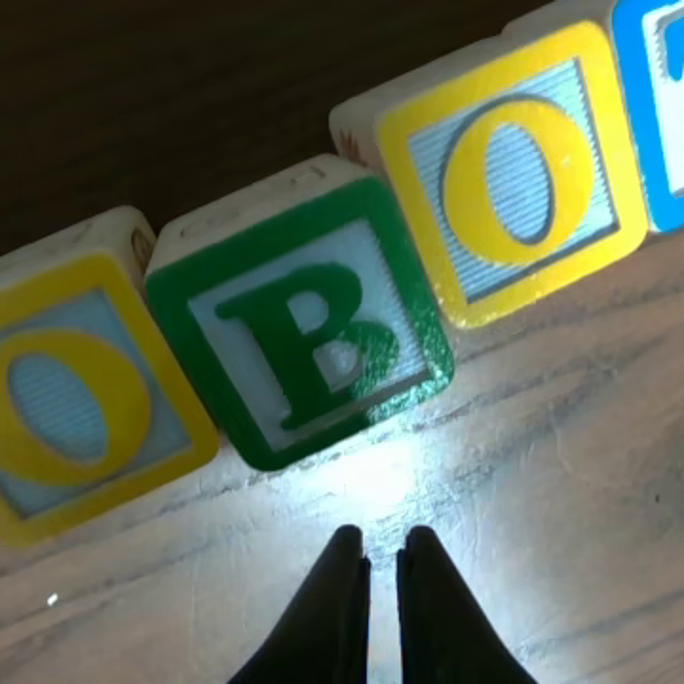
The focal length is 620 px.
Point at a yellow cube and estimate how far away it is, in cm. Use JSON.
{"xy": [494, 133], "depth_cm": 7.2}
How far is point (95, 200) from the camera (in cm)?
9.0
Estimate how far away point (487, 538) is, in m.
0.133
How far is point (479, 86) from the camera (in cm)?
7.0
